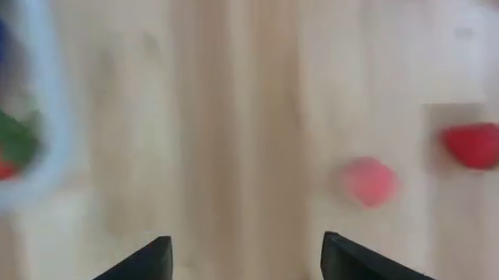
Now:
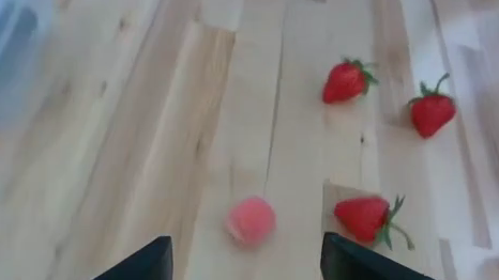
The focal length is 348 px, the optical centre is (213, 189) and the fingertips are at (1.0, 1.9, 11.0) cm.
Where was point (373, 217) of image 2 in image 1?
[490, 148]
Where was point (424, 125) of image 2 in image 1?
out of view
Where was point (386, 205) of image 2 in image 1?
out of view
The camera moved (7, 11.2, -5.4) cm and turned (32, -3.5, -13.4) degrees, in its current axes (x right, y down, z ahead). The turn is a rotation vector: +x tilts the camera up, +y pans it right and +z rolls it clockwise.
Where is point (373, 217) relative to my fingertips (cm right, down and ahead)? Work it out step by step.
Same point in image 1: (490, 148)
Lens distortion: small
Corrected for the turn = (490, 148) rotated by (-32, 3.5, 13.4) degrees = (554, 445)
Parallax in y = 445 - 217 = 228 px
Pixels from centre = 445 - 189 = 256 px
Depth = (focal length * move down - pixels from centre * move ahead) / parallax = (348 * 11.2 - 256 * (-5.4)) / 228 = (3897.6 - (-1382.4)) / 228 = 5280 / 228 = 23.2 cm
Right of the camera = (x - centre x) * depth / focal length = (373 - 213) * 23.2 / 348 = 10.7 cm
Down from the camera = (y - centre y) * depth / focal length = (217 - 189) * 23.2 / 348 = 1.9 cm
Offset = (right, down, depth) - fingertips = (10.7, 1.9, 23.2) - (1.0, 1.9, 11.0) = (9.7, 0.0, 12.2) cm
Between the fingers? no
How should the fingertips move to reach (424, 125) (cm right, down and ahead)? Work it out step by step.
Same point in image 1: out of view, so can't triangulate
Depth by eye: about 29.2 cm
Right of the camera: about 17.9 cm
Down from the camera: about -5.5 cm
Offset = (right, down, depth) - fingertips = (17.9, -5.5, 29.2) - (1.0, 1.9, 11.0) = (16.9, -7.4, 18.2) cm
Between the fingers? no
